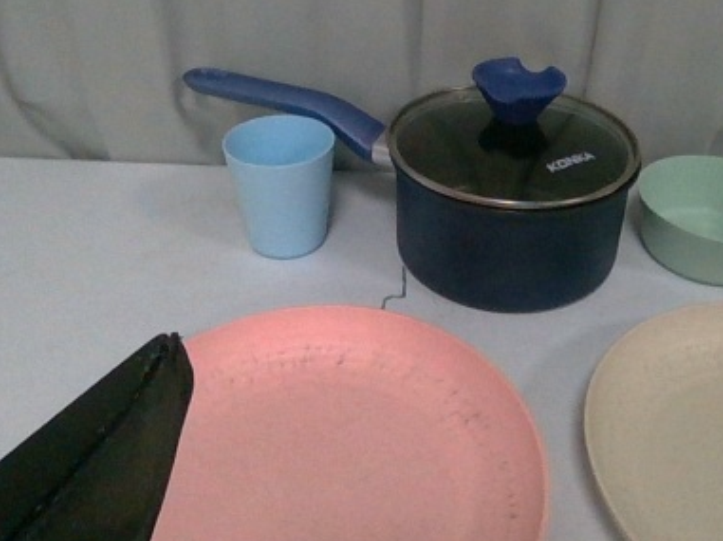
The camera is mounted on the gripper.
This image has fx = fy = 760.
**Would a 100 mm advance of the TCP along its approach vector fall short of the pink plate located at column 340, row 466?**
yes

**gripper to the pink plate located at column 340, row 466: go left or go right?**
From what I can see, left.

